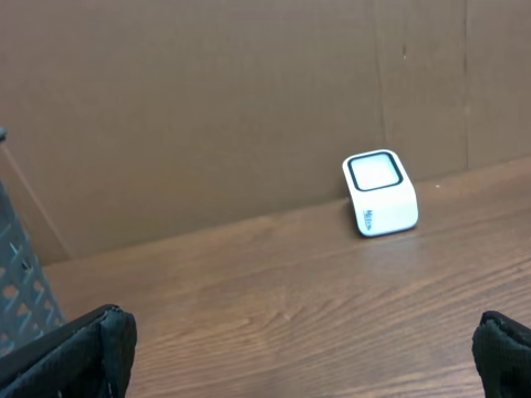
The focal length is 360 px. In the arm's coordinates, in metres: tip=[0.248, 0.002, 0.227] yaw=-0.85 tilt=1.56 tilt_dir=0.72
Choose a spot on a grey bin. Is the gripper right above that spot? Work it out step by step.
Grey bin: at (3, 311)
Spot straight below the gripper: below the image
Error right in the image ≈ -0.246 m
Error up in the image ≈ 0.134 m
Image right, in the arm's axes = (cos(yaw), sin(yaw)) = (cos(-0.85), sin(-0.85)) = (0.660, -0.751)
Image up, in the arm's axes = (-sin(yaw), cos(yaw)) = (0.751, 0.660)
Move = error right × image right + error up × image up = -0.246 × (0.660, -0.751) + 0.134 × (0.751, 0.660) = (-0.062, 0.273) m
New position = tip + move = (0.248, 0.002) + (-0.062, 0.273) = (0.186, 0.275) m
Length of the move = √((-0.062)² + 0.273²) = 0.280 m
Lined up (within 0.02 m)? 0.280 ≥ 0.02, so no
